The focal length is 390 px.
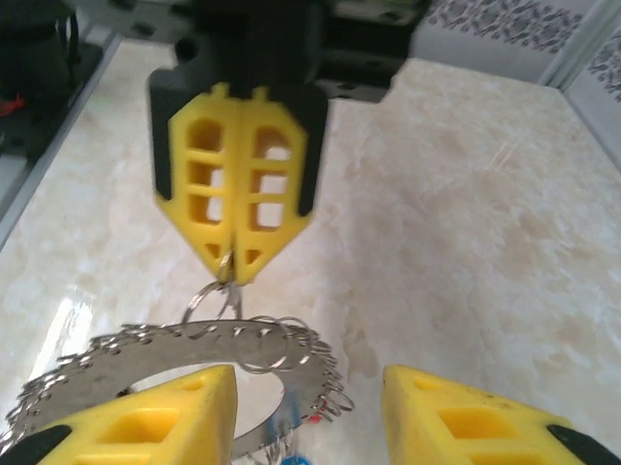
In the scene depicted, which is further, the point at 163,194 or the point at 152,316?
the point at 152,316

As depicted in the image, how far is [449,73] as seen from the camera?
2.115 feet

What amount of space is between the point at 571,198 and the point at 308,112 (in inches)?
20.09

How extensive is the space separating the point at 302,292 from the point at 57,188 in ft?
0.752

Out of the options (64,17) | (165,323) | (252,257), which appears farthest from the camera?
(64,17)

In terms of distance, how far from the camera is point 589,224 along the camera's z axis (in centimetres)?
47.2

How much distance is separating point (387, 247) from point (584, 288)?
21.6 cm

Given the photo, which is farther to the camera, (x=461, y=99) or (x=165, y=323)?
(x=461, y=99)

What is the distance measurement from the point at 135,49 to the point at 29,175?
23.7 cm

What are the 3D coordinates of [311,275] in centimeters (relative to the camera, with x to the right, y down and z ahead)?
(0.1, 3.7, 33.8)

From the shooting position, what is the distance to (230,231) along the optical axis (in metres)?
0.126

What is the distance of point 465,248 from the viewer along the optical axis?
0.400 m

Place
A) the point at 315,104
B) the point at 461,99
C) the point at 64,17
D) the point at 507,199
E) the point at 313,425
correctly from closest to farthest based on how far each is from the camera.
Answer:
the point at 315,104 → the point at 313,425 → the point at 64,17 → the point at 507,199 → the point at 461,99

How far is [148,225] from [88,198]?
0.058 m

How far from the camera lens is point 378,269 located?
1.176 ft

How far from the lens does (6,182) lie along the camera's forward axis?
32.9cm

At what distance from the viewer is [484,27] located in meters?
0.677

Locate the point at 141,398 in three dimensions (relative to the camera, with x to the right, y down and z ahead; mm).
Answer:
(-32, 31, 73)

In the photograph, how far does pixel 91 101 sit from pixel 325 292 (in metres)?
0.321

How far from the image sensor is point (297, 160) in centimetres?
11.6

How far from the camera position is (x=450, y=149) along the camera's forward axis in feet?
1.658

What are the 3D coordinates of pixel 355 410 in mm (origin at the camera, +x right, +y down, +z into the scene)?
(32, 126, 275)

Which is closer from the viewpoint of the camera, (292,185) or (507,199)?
(292,185)
